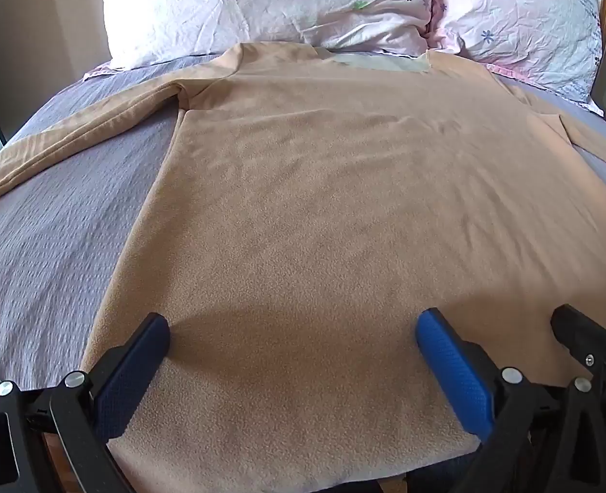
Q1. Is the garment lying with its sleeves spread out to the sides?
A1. Yes, its sleeves stretch out to the left and right.

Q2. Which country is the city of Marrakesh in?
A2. Morocco

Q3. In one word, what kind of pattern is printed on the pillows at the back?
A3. Floral

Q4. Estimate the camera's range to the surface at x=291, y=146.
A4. 19.8 centimetres.

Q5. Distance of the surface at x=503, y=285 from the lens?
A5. 13.0 centimetres.

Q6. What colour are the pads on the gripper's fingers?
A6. Blue

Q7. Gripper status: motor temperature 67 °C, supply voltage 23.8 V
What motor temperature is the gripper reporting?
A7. 67 °C

